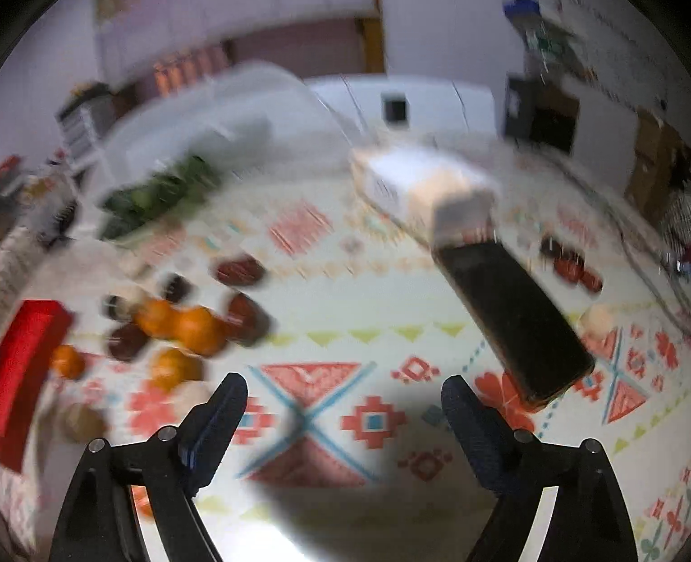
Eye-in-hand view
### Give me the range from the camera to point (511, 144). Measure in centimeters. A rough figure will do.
53

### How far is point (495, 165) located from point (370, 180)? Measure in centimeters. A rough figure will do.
29

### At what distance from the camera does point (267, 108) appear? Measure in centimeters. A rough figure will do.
38

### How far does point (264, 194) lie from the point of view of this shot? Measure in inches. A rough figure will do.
14

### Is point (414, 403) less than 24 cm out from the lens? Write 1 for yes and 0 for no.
1

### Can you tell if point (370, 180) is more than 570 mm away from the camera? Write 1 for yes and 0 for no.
0

